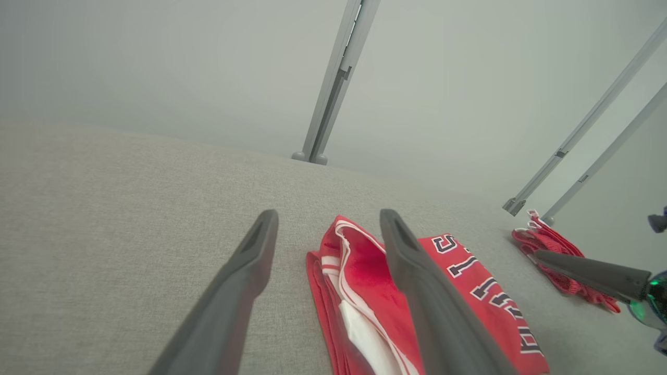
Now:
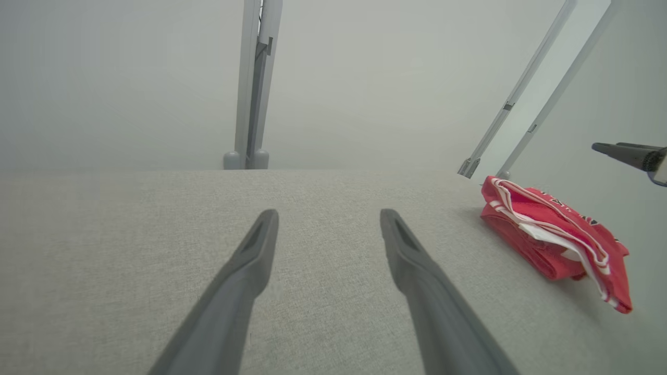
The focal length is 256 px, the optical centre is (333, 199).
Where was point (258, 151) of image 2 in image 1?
[320, 155]
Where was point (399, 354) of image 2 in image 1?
hidden
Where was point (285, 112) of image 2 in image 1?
[348, 127]
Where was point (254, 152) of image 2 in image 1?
[316, 156]
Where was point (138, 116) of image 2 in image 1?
[239, 113]
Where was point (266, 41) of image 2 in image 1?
[345, 69]
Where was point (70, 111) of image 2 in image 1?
[194, 101]
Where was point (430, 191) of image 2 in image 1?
[464, 209]
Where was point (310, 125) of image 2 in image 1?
[367, 141]
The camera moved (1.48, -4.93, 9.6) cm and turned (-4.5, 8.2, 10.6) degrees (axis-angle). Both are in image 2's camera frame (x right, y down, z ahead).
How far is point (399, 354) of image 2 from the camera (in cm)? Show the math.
Same point in image 1: hidden, so can't triangulate
Depth by eye ~ 18.6 cm
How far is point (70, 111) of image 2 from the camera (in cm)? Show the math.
Same point in image 1: (194, 101)
Lens distortion: too large to triangulate
Depth by eye ~ 43.0 cm
